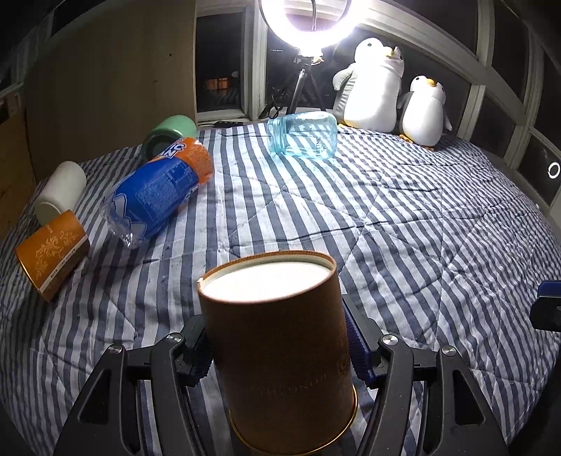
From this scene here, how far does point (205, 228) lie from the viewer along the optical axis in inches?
7.96

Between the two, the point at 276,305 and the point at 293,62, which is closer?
the point at 276,305

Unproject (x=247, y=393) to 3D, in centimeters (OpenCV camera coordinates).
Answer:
(-1.5, 6.5, 7.4)

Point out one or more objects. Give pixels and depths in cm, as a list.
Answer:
- striped quilt [385,218]: 23.1 cm
- orange cup [280,354]: 7.1 cm

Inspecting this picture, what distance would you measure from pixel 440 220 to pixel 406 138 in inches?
14.11

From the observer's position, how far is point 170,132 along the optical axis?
0.806 ft

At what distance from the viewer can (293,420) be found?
7.1cm

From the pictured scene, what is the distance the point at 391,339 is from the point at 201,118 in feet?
1.984

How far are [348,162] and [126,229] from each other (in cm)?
31.4

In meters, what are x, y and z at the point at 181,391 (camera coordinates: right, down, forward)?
(-0.033, 0.051, 0.053)

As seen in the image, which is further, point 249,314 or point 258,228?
point 258,228

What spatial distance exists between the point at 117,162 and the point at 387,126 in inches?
25.07

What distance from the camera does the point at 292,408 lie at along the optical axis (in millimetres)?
71

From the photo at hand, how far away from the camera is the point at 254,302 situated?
72 millimetres

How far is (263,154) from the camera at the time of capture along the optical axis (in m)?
0.323

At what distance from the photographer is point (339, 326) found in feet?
0.280

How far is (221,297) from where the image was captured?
0.078 metres

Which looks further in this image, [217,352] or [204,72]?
[204,72]
